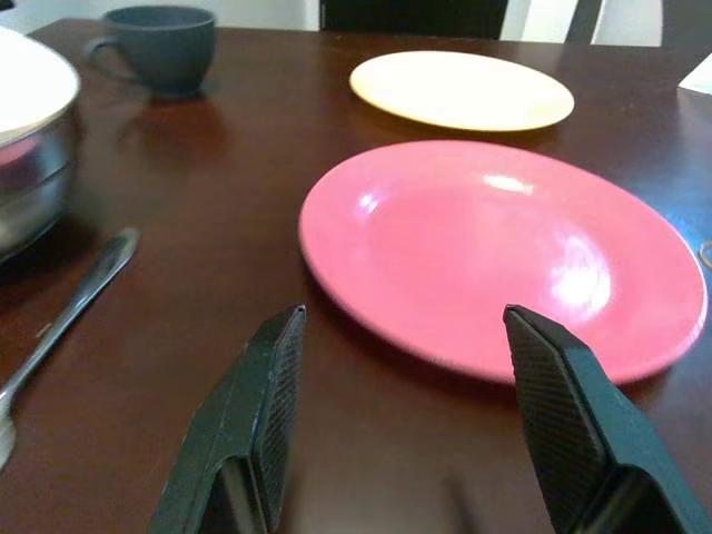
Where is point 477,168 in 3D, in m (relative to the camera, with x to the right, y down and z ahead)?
(0.083, -0.062, 0.306)

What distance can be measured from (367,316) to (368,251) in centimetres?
5.2

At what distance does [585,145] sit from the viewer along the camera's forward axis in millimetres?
378

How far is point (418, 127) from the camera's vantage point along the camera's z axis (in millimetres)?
392

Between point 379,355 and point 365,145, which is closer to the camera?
point 379,355

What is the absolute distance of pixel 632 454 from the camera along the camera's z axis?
0.210ft

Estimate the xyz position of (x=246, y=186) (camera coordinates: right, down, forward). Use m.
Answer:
(-0.073, -0.050, 0.302)

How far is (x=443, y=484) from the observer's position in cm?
15.3

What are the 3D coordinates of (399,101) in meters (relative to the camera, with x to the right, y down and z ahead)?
(0.043, -0.153, 0.436)

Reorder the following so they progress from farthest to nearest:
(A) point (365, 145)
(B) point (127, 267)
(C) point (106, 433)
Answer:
(A) point (365, 145) > (B) point (127, 267) > (C) point (106, 433)

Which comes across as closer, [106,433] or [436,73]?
[106,433]

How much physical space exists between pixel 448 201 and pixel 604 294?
0.338ft

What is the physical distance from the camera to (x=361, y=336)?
201 mm

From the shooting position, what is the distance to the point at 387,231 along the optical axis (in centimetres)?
25.1

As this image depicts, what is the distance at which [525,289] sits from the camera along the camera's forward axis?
219 mm

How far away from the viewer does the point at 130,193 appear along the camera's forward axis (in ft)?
0.94

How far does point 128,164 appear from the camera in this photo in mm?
319

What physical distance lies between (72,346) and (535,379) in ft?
0.62

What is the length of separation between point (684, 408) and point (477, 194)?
15.7 cm

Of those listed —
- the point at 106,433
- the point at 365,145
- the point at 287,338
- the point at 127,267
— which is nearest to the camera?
the point at 287,338

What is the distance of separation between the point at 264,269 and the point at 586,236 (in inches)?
7.05

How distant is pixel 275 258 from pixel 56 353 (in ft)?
0.35
